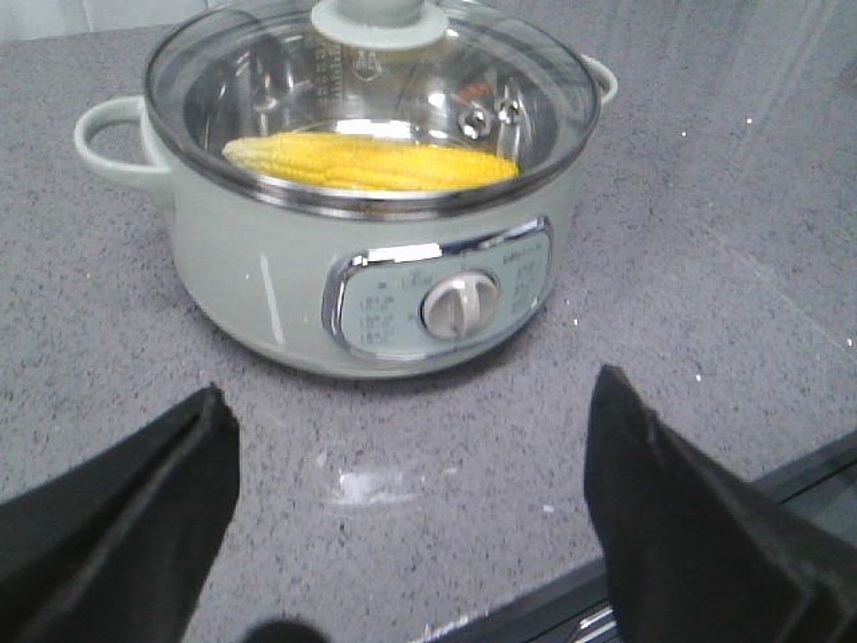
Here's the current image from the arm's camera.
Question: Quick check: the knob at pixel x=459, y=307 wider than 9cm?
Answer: no

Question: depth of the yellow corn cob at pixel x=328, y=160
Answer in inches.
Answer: 14.8in

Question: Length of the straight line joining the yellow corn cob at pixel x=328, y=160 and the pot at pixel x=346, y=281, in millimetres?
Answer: 109mm

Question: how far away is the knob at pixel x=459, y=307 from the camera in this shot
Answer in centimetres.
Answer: 30.3cm

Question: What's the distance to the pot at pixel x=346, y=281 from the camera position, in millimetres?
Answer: 296mm

